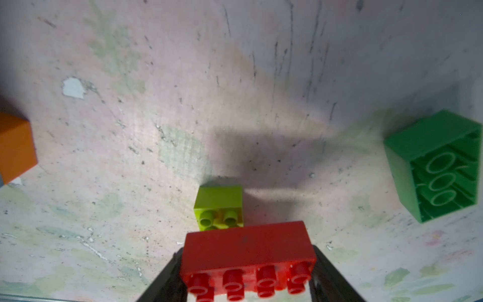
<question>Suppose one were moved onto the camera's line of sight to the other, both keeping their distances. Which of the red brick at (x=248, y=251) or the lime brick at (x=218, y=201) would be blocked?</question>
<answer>the lime brick</answer>
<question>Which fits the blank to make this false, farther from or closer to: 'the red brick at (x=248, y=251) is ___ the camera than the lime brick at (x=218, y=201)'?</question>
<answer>farther from</answer>
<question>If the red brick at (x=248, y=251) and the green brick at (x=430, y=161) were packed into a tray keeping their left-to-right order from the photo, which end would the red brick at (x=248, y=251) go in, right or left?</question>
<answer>left</answer>
